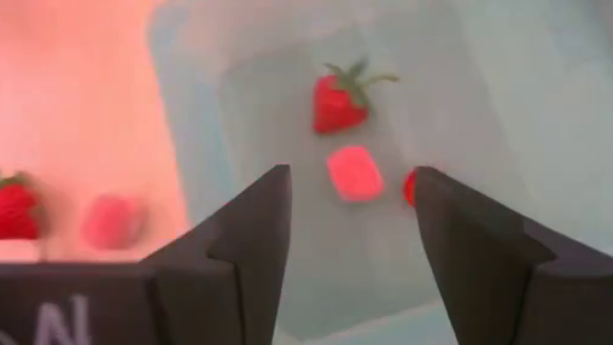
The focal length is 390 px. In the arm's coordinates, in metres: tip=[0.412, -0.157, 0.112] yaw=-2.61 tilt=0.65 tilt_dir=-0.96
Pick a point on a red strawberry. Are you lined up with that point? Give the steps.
Red strawberry: pixel (342, 104)
Where the gripper would land if lowered straight down: (342, 218)
Offset right in the picture ~ 0.001 m
Offset up in the picture ~ 0.057 m
Picture right, in the arm's axes = (cos(yaw), sin(yaw)) = (cos(-2.61), sin(-2.61)) = (-0.862, -0.507)
Picture up, in the arm's axes = (-sin(yaw), cos(yaw)) = (0.507, -0.862)
Move = offset right * picture right + offset up * picture up = 0.001 * (-0.862, -0.507) + 0.057 * (0.507, -0.862) = (0.028, -0.050) m
Goal = tip + move = (0.412, -0.157) + (0.028, -0.050) = (0.440, -0.207) m
Distance to move = sqrt(0.028**2 + (-0.050)**2) = 0.057 m
Lined up (within 0.02 m)? 0.057 >= 0.02, so no
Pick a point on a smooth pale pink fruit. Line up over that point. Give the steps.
Smooth pale pink fruit: pixel (355, 175)
Where the gripper would land if lowered straight down: (342, 218)
Offset right in the picture ~ 0.007 m
Offset up in the picture ~ 0.020 m
Picture right, in the arm's axes = (cos(yaw), sin(yaw)) = (cos(-2.61), sin(-2.61)) = (-0.862, -0.507)
Picture up, in the arm's axes = (-sin(yaw), cos(yaw)) = (0.507, -0.862)
Move = offset right * picture right + offset up * picture up = 0.007 * (-0.862, -0.507) + 0.020 * (0.507, -0.862) = (0.004, -0.021) m
Goal = tip + move = (0.412, -0.157) + (0.004, -0.021) = (0.416, -0.178) m
Distance to move = sqrt(0.004**2 + (-0.021)**2) = 0.021 m
Lined up to begin with (within 0.02 m)? 0.021 >= 0.02, so no
